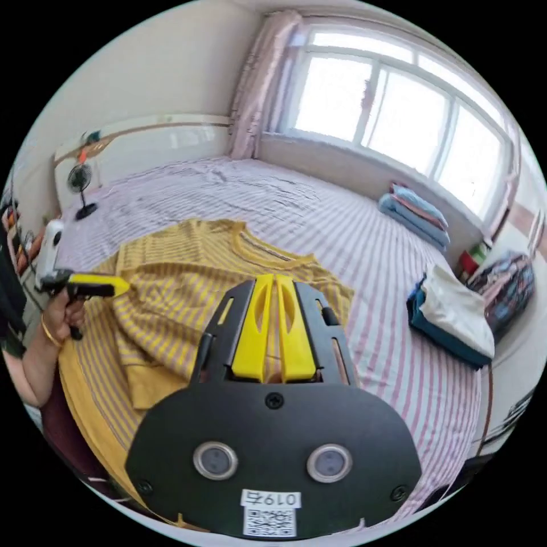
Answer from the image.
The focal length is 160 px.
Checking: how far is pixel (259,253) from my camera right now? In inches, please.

Around 20.3 in.

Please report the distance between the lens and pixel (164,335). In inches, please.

Around 11.0 in.

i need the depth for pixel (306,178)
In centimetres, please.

Around 152.4 cm.

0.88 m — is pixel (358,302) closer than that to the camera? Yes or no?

Yes.

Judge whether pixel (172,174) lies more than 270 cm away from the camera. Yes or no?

No.

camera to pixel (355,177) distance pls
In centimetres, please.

Around 156.5 cm.

